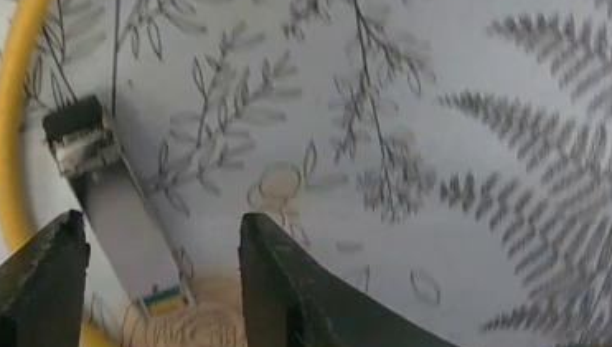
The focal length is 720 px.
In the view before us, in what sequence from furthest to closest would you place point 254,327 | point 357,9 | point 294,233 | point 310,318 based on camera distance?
point 294,233
point 357,9
point 254,327
point 310,318

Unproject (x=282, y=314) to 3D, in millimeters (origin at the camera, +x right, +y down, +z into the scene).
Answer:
(-3, 18, 95)

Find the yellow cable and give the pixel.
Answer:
(35, 15)

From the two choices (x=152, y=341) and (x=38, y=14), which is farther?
(x=152, y=341)

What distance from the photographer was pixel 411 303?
0.19 m

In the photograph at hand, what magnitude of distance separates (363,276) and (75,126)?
0.268 ft

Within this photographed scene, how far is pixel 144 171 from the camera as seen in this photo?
15.8cm

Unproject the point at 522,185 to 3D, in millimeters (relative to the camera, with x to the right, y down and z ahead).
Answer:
(49, 3, 182)

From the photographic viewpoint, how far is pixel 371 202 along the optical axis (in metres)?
0.17

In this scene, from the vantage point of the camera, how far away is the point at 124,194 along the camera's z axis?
0.15m

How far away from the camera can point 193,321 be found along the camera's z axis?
0.589ft

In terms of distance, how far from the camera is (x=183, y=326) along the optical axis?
0.589ft

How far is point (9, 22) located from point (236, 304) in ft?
0.29

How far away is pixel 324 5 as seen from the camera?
0.493 feet

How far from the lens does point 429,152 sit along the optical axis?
172 mm

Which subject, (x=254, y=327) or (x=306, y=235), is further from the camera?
(x=306, y=235)

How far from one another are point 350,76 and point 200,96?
3.3cm

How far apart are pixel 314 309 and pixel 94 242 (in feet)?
0.28

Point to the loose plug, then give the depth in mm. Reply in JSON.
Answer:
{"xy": [109, 200], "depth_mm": 152}
